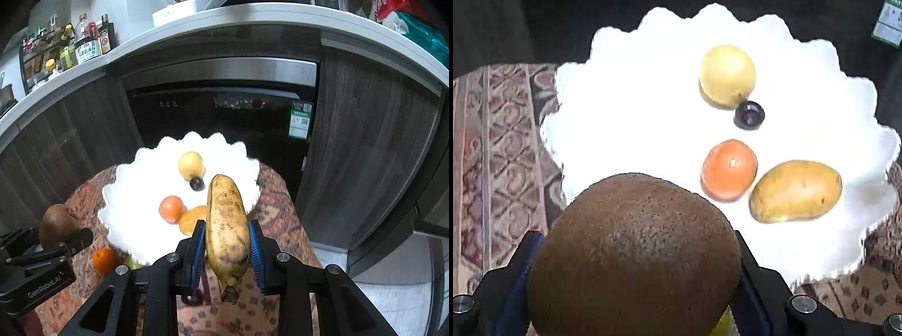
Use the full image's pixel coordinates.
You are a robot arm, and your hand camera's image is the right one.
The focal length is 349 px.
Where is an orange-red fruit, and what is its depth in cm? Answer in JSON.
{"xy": [728, 169], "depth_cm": 24.8}
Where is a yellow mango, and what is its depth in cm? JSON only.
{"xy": [796, 191], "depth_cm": 23.5}
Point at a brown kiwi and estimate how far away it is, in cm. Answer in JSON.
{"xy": [633, 276], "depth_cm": 7.7}
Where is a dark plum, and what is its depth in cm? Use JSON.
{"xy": [749, 115], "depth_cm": 30.0}
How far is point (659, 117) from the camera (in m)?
0.322
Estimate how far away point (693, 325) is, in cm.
7.9
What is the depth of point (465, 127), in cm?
33.8
